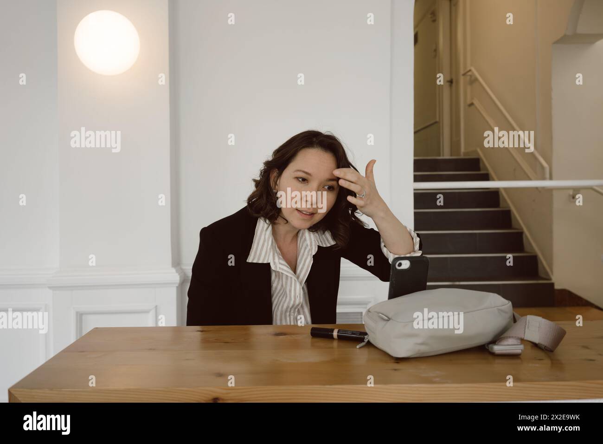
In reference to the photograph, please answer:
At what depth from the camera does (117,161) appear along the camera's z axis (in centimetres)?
219

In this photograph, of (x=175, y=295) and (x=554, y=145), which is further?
(x=554, y=145)

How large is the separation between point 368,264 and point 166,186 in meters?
1.07

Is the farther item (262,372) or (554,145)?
(554,145)

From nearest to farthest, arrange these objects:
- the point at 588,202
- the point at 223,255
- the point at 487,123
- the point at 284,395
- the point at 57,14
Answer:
the point at 284,395 → the point at 223,255 → the point at 57,14 → the point at 588,202 → the point at 487,123

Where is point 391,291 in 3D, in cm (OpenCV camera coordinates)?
(21, 16, 105)

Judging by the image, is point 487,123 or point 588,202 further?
point 487,123

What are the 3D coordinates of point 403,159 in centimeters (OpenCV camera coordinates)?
(54, -33, 237)

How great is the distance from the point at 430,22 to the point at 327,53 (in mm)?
5550

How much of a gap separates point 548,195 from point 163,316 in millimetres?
3640

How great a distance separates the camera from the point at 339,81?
7.64 feet

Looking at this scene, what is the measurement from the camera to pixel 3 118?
2297 mm

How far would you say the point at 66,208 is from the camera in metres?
2.17

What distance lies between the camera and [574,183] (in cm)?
270

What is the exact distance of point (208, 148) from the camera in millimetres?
2332

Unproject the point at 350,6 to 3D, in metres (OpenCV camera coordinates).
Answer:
(0.25, -1.10, 2.32)

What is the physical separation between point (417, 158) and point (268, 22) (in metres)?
3.47

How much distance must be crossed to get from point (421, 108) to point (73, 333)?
21.8 ft

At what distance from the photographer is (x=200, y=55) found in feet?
7.60

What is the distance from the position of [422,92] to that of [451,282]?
4390 millimetres

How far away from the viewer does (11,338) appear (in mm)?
2303

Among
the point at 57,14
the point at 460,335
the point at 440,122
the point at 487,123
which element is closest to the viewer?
the point at 460,335

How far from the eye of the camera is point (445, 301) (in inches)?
35.4
